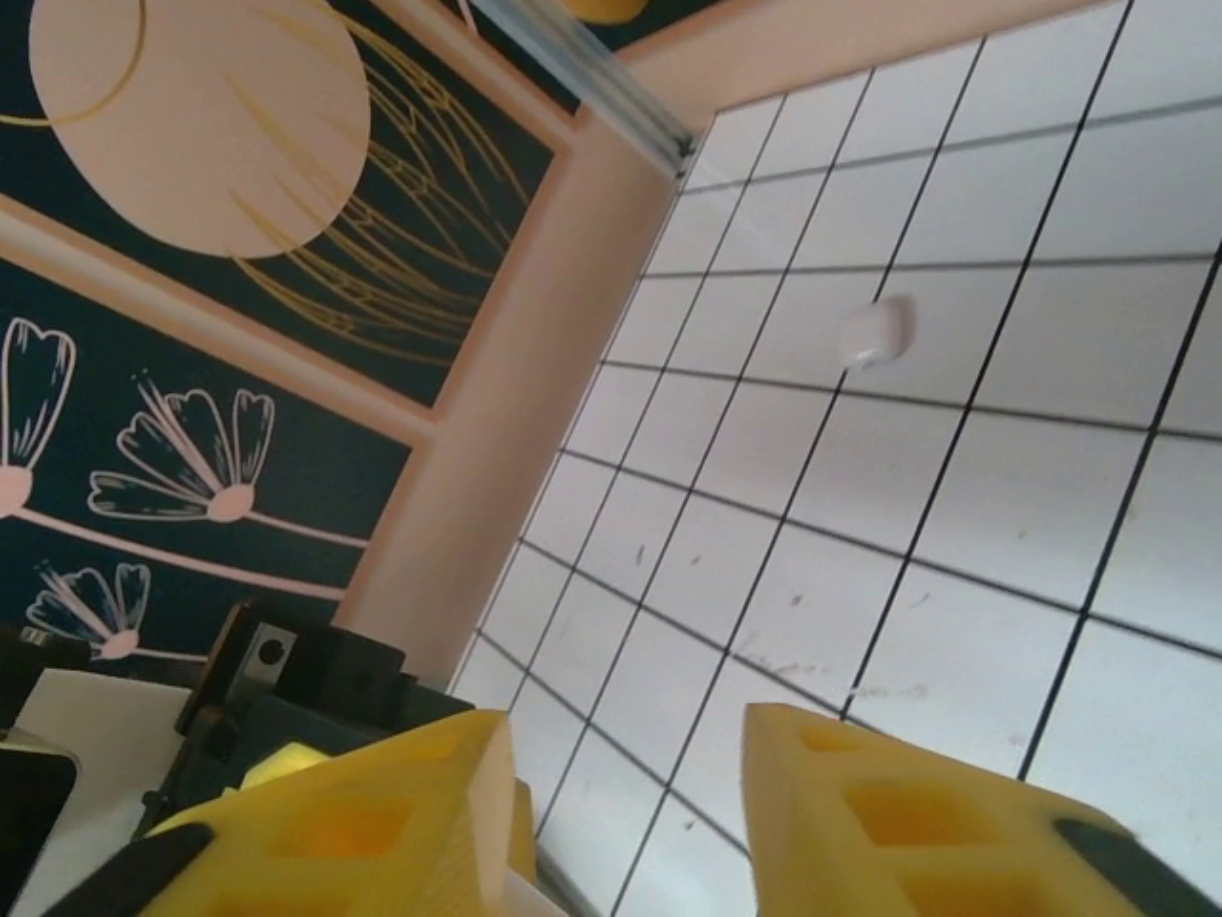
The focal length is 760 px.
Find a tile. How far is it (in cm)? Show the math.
Pixel: (965, 660)
Opposite edges: (881, 638), (1044, 698)
Size in the image = √((1044 − 881)² + (698 − 638)²) = 174 px
Actual size ≈ 9.0 cm
Depth = focal length × actual size ÷ size in the image = 760 × 9.0 ÷ 174 = 39.3 cm
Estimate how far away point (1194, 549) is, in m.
0.35
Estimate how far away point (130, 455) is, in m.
0.63
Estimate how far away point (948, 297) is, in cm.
50.2
